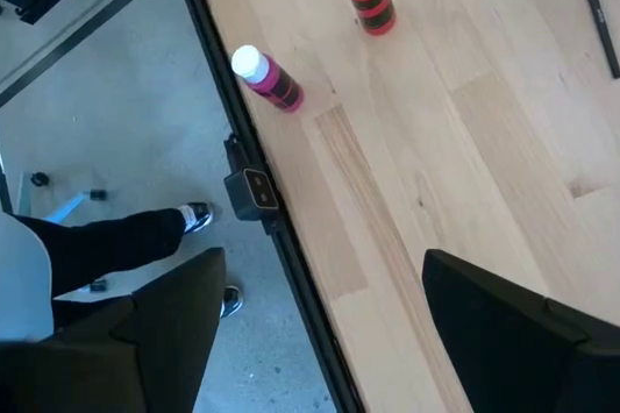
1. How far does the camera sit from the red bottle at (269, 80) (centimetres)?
33.9
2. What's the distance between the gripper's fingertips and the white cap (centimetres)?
25.5
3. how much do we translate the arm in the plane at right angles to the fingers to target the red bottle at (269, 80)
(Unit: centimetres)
left by 3.2, then up by 3.7
